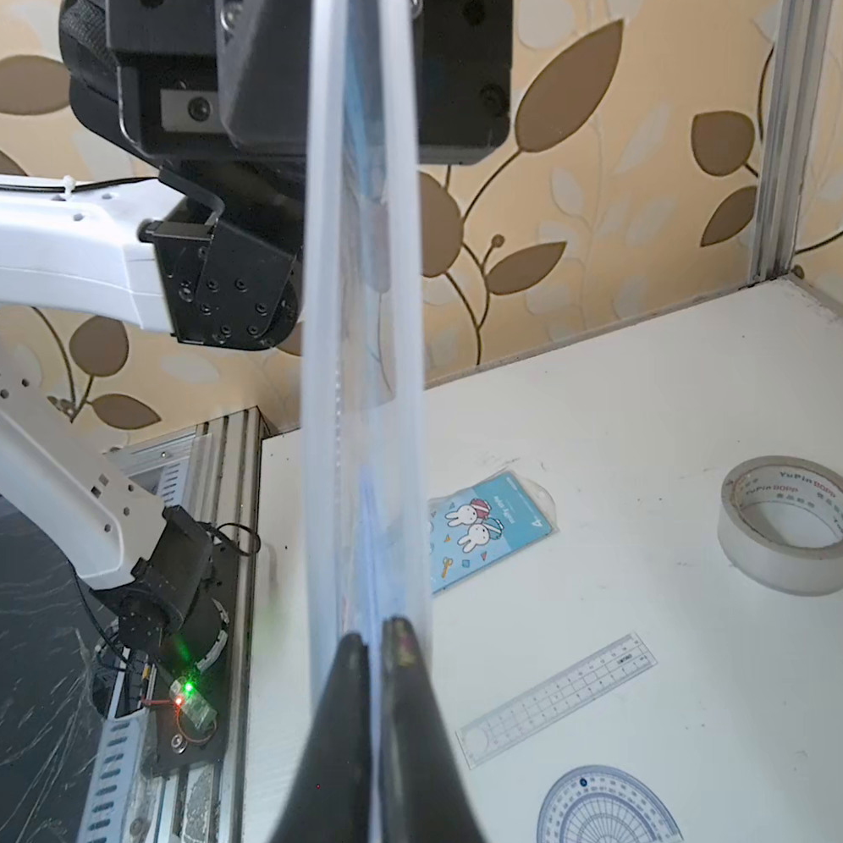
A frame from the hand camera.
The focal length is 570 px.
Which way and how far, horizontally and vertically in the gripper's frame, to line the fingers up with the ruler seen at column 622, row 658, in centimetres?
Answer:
right by 19.8 centimetres and down by 31.4 centimetres
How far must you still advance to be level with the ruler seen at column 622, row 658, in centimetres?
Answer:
23.0 centimetres
